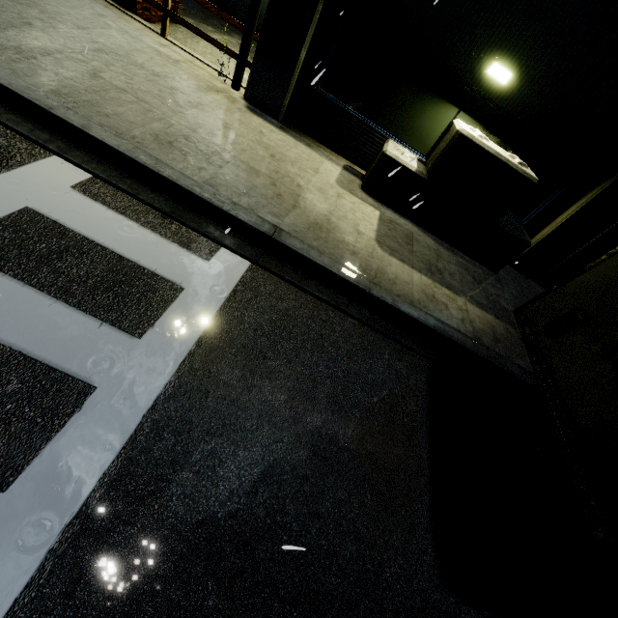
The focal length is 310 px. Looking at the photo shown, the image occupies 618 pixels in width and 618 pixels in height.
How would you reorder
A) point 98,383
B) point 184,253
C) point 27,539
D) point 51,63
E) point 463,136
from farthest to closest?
point 463,136
point 51,63
point 184,253
point 98,383
point 27,539

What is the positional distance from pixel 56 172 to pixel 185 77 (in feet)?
14.2

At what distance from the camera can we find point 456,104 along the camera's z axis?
6703mm

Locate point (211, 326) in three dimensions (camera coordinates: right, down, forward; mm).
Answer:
(-1094, 201, 3482)

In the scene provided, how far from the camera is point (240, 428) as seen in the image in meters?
2.94

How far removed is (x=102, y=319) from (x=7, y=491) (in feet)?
4.82

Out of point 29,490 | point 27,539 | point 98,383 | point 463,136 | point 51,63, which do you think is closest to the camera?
point 27,539

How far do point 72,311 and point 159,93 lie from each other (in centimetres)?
492

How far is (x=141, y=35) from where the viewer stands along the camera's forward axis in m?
7.01

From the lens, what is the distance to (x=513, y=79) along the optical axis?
6129 mm

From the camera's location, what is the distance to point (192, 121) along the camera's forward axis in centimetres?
562

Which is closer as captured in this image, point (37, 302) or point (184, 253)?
point (37, 302)

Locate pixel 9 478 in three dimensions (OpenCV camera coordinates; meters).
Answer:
(-2.02, 1.14, 2.08)

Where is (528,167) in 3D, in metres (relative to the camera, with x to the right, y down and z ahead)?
(4.73, -3.04, 6.65)

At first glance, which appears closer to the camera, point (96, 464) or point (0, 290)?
point (96, 464)

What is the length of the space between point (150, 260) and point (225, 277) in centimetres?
89

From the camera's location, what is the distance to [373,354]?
4.34 metres

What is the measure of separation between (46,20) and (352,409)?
843 centimetres

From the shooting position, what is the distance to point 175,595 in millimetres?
2086

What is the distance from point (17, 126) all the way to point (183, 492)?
4.90 meters

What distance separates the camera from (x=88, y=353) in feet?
9.05

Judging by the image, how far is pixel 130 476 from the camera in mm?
2367

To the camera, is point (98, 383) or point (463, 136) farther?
point (463, 136)
